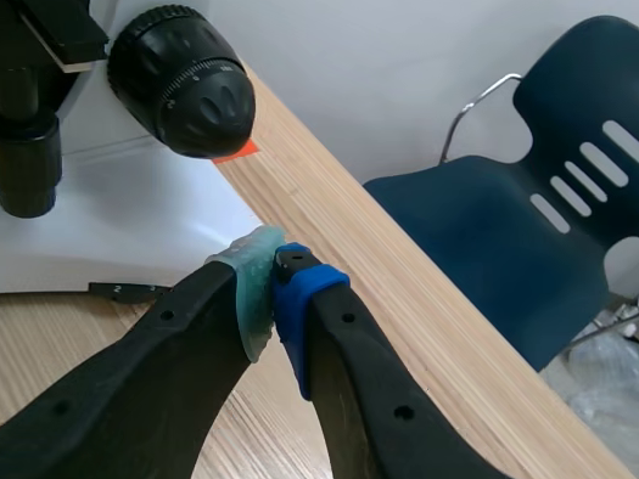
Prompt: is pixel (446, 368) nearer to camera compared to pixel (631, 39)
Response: Yep.

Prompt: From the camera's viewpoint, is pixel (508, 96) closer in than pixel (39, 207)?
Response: Nope.

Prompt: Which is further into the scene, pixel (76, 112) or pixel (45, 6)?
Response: Pixel (76, 112).

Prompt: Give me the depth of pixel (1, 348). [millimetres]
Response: 240 mm.

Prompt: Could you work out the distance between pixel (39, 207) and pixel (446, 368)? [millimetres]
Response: 270 mm.

